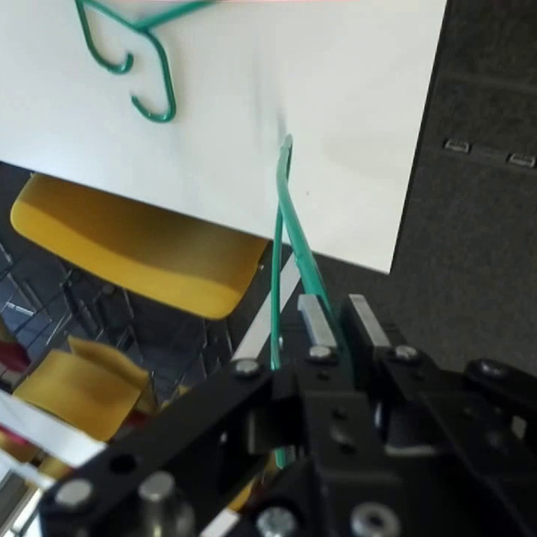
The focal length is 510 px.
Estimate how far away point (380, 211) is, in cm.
54.5
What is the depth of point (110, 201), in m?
0.954
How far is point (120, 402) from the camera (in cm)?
204.4
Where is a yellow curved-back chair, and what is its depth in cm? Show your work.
Pixel: (136, 238)
Edges: (10, 213), (250, 283)
Apparent size = sqrt((250 - 10)**2 + (283 - 213)**2) = 250 px
Real size ~ 45.8 cm
Distance = focal length * real size / apparent size = 510 * 45.8 / 250 = 93.4 cm
